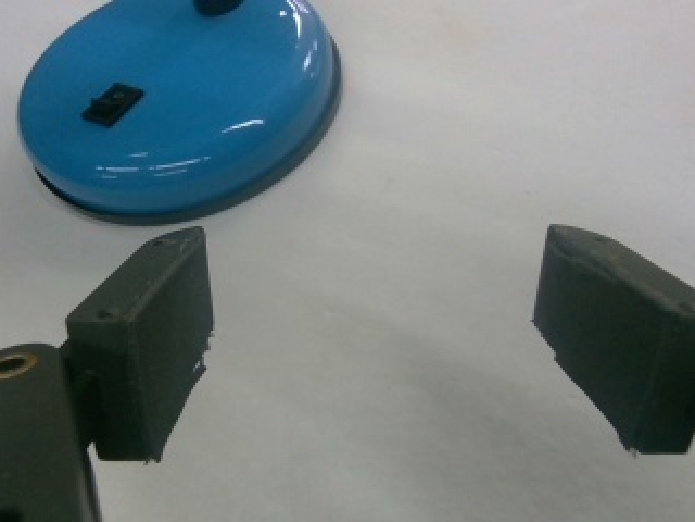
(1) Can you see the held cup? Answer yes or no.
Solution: no
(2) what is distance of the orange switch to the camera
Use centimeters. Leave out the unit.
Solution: can't see any orange switch
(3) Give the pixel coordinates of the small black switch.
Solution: (111, 105)
